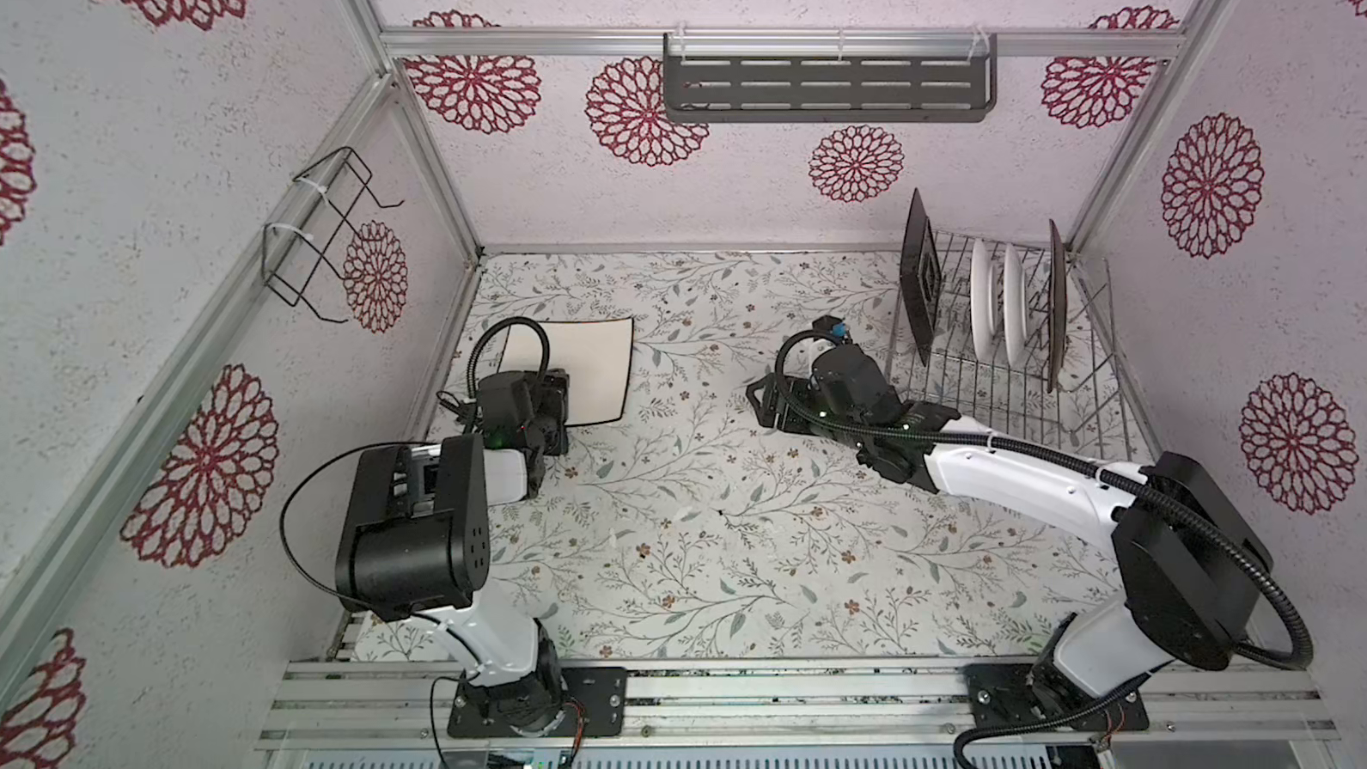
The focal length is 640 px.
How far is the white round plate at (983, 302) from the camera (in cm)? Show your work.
Endpoints: (983, 245), (983, 360)
Real span ≈ 17.9 cm
Span in pixels = 360 − 245 = 115 px
Depth = focal length × real span ÷ span in pixels = 640 × 17.9 ÷ 115 = 99.6 cm
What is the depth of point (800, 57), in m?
0.94
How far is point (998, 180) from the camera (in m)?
1.17
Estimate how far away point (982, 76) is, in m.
0.94
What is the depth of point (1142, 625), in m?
0.49
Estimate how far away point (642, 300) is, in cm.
115.9
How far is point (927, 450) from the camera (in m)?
0.60
